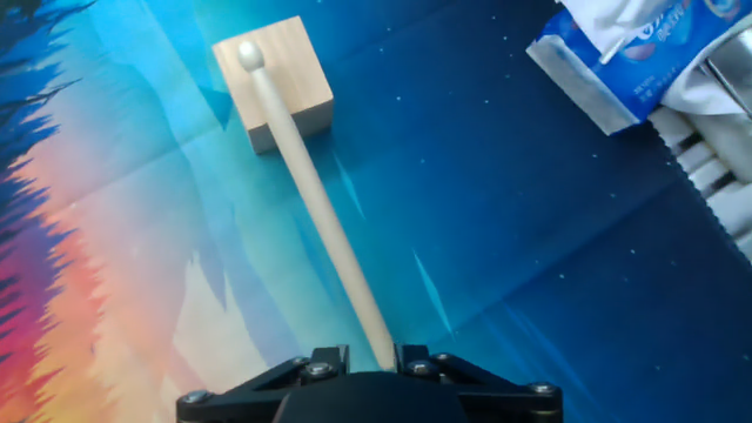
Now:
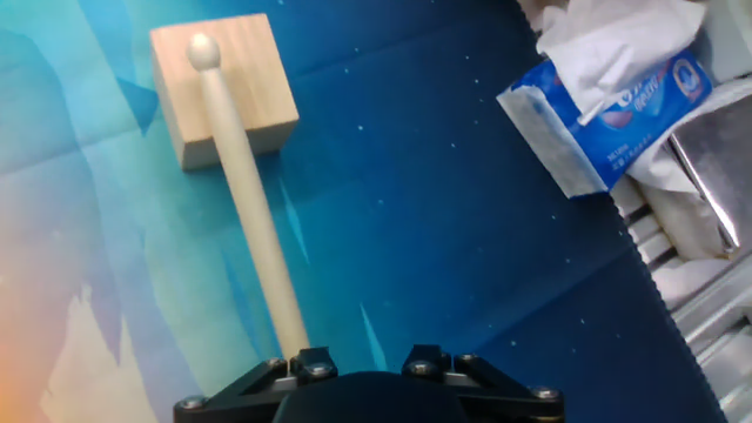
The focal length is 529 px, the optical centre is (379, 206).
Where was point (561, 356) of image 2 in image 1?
[615, 285]
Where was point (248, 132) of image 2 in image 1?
[294, 115]
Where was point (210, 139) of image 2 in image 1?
[266, 125]
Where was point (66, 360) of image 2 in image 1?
[186, 309]
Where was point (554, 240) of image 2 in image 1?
[597, 177]
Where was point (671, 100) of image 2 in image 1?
[701, 24]
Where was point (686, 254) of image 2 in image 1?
[744, 176]
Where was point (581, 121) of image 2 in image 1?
[602, 60]
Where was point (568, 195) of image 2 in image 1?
[607, 132]
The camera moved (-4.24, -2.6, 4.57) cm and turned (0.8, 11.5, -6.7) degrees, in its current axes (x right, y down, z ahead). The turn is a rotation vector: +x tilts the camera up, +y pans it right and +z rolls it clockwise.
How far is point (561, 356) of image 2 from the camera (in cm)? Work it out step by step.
Match in image 1: (615, 285)
Lens distortion: small
With the camera's turn undone = (615, 285) rotated by (-0.8, -11.5, 6.7) degrees = (487, 307)
Shift in x = 487 - 561 = -74 px
Pixels from centre = 487 - 379 = 108 px
Depth = (focal length * move right - pixels from centre * move ahead) / shift = (529 * (-4.24) - 108 * 4.57) / (-74) = (-2242.96 - 493.56) / (-74) = -2736.52 / (-74) = 37.0 cm
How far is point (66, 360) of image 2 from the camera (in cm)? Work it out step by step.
Match in image 1: (186, 309)
Lens distortion: small
With the camera's turn undone = (186, 309) rotated by (-0.8, -11.5, 6.7) degrees = (41, 296)
Shift in y = 296 - 360 = -64 px
Pixels from centre = 296 - 206 = 90 px
Depth = (focal length * move down - pixels from centre * move ahead) / shift = (529 * (-2.6) - 90 * 4.57) / (-64) = (-1375.4 - 411.3) / (-64) = -1786.7 / (-64) = 27.9 cm
